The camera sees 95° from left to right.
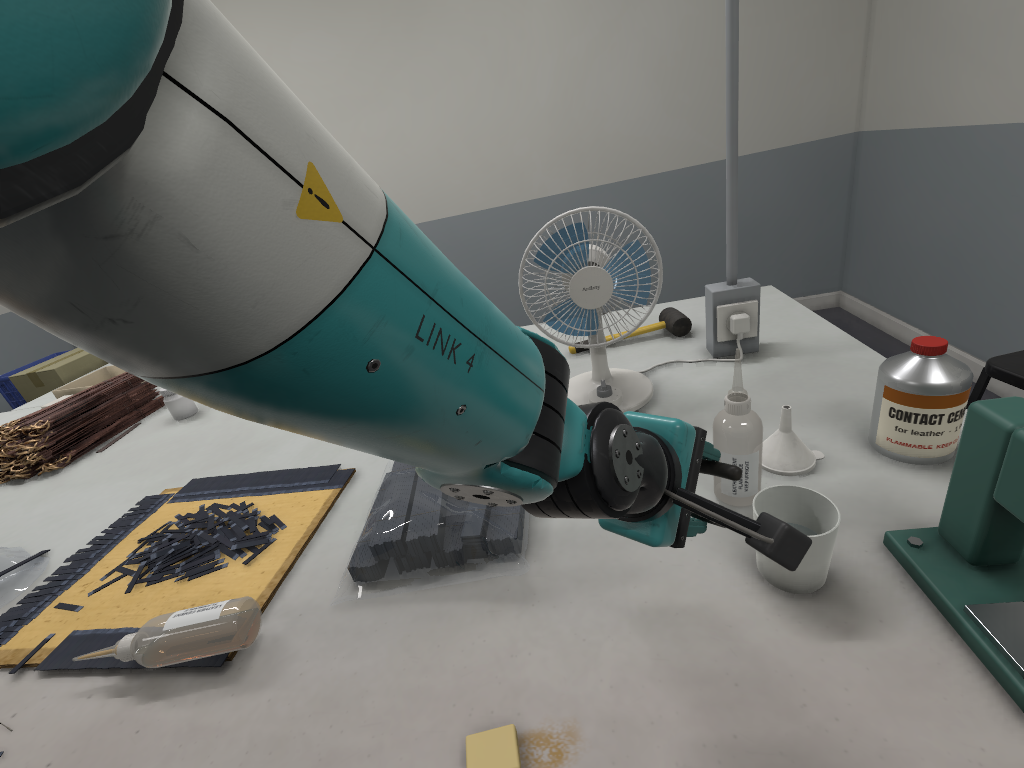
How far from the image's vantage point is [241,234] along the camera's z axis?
0.245 feet

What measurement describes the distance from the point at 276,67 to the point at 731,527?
10.990 ft

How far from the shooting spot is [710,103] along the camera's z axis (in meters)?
2.564

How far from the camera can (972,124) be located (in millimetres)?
1867

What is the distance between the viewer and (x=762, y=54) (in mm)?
2450

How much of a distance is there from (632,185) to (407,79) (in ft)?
4.626

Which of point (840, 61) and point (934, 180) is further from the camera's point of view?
point (840, 61)

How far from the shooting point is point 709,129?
2619mm

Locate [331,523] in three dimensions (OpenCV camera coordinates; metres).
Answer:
(-0.316, 0.244, 0.821)

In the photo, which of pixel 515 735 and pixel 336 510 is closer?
pixel 515 735

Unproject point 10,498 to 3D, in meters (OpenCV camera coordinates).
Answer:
(-1.252, 0.286, 1.171)

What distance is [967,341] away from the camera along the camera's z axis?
80.53 inches

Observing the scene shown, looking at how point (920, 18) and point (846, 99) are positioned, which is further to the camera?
point (846, 99)

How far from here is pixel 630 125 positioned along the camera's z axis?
2641 millimetres

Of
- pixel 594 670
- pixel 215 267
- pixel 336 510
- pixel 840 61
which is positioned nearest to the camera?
pixel 215 267

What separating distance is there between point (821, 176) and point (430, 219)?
7.551 ft

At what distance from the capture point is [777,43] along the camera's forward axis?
7.953 ft

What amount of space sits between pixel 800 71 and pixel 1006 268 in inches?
55.96

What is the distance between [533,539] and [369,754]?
31.5cm

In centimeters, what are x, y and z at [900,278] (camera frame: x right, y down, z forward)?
(199.2, -54.1, 240.7)

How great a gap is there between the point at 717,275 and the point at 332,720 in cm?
306.5

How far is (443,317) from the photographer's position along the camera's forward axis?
5.02 inches

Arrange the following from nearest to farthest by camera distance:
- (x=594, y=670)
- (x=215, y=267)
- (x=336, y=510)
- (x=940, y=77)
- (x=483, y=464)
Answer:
(x=215, y=267) < (x=483, y=464) < (x=594, y=670) < (x=336, y=510) < (x=940, y=77)
